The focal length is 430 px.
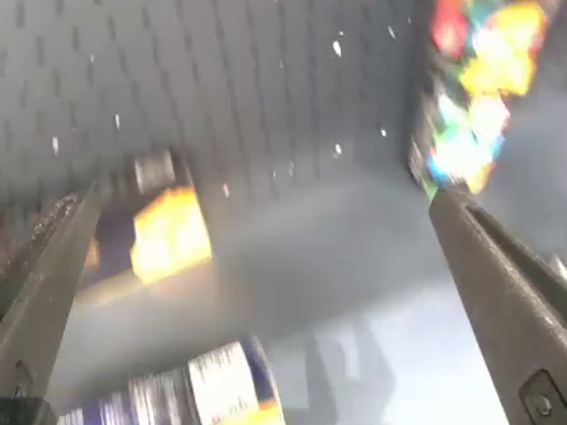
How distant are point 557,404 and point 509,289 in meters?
0.021

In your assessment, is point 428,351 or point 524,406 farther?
point 428,351

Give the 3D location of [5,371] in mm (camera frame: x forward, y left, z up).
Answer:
(63, 45, -26)

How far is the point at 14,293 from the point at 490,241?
0.098 metres

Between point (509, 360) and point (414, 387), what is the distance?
0.247 meters

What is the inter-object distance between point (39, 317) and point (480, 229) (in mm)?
95

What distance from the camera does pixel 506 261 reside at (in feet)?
0.300

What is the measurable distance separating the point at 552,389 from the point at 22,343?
0.091 m

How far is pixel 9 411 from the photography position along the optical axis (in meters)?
0.053

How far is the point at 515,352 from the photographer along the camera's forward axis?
0.086 meters

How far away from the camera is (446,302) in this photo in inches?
14.01

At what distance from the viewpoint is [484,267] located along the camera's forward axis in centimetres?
9.7

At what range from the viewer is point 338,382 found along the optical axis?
12.42 inches

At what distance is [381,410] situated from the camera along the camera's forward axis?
0.984ft

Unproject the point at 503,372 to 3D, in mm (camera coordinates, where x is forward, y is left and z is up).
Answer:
(90, -44, -32)

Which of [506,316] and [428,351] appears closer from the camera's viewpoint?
[506,316]

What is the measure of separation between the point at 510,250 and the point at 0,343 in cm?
10.0

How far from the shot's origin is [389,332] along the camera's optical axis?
1.125ft

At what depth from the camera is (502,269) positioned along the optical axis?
90 millimetres

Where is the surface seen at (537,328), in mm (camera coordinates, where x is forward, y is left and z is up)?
(80, -44, -20)
